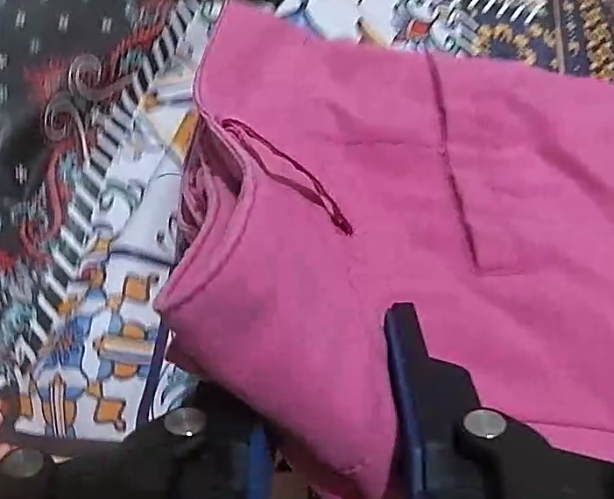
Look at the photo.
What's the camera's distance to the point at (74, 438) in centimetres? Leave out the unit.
14.7
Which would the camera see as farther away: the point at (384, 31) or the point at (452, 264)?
point at (384, 31)
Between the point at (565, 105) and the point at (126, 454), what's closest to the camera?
point at (126, 454)
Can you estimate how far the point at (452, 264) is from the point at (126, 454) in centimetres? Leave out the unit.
12.0
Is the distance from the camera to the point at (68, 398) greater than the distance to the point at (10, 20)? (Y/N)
N
